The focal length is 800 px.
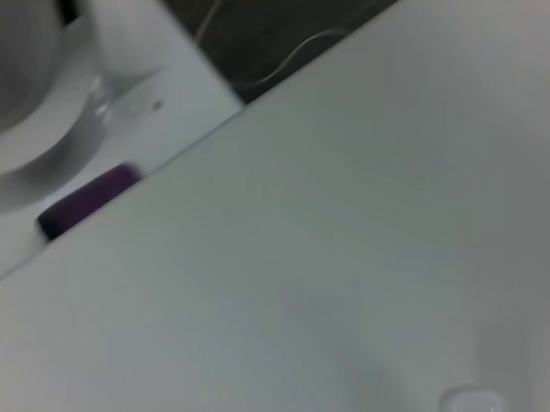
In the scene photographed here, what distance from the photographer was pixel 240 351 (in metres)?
0.237

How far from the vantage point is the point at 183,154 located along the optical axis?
0.255 meters

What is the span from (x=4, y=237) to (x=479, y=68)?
598 millimetres

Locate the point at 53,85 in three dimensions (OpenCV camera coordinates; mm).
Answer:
(-189, -103, 696)

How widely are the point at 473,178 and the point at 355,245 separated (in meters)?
0.046

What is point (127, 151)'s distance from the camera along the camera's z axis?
81.4cm

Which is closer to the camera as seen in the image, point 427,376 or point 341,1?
point 427,376

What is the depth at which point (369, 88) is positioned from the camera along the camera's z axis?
10.51 inches

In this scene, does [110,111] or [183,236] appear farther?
[110,111]

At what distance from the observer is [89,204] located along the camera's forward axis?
2.540 ft

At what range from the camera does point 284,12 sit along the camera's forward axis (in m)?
1.155

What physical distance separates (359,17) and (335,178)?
95.1 centimetres

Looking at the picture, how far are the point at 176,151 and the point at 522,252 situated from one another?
23.54 inches

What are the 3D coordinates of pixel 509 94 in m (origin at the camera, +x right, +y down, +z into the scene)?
(0.079, -0.037, 0.271)

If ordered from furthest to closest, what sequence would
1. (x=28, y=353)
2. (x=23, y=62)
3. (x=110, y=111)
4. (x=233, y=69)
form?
(x=233, y=69) → (x=110, y=111) → (x=23, y=62) → (x=28, y=353)

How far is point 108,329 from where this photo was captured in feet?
0.774

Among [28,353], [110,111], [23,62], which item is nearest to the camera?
[28,353]

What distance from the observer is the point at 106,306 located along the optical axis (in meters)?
0.238

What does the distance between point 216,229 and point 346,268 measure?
4.2 cm

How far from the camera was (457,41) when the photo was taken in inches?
10.83

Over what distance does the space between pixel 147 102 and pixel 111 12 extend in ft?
0.344

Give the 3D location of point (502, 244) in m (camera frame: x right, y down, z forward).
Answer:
(0.073, 0.012, 0.255)

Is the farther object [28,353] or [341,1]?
[341,1]
